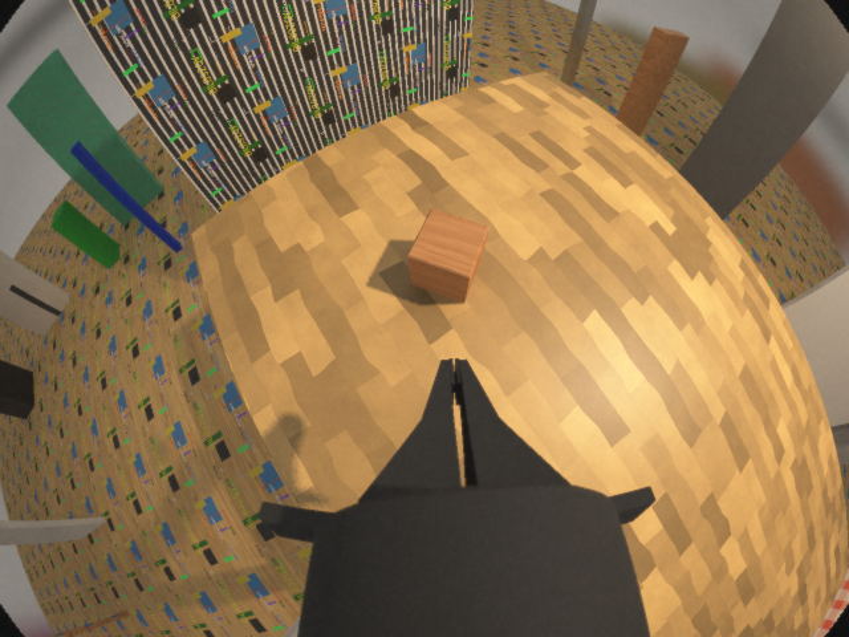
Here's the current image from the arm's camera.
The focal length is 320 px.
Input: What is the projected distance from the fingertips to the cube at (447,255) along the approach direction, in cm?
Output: 14.8 cm
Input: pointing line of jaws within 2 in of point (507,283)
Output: nope
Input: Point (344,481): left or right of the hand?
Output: left
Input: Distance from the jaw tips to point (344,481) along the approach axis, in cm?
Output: 3.3 cm
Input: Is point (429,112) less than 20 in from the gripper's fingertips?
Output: yep
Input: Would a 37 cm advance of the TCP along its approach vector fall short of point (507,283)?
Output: nope
